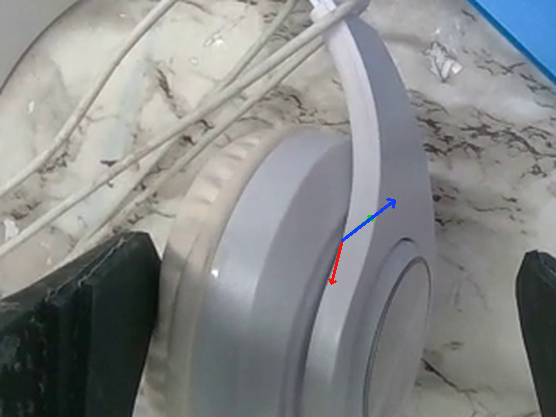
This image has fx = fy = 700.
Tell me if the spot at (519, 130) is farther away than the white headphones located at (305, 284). Yes.
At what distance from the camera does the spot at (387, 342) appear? 0.152 metres.
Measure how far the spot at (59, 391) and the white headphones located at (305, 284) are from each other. 0.050 metres.
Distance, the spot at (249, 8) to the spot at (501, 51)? 0.080 metres.
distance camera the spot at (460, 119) 0.196 metres.
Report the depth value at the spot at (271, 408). 0.139 metres.
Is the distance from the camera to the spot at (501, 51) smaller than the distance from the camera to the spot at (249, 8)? Yes.
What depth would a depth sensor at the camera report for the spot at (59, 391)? 0.106 metres.
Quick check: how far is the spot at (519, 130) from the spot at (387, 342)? 0.078 metres.
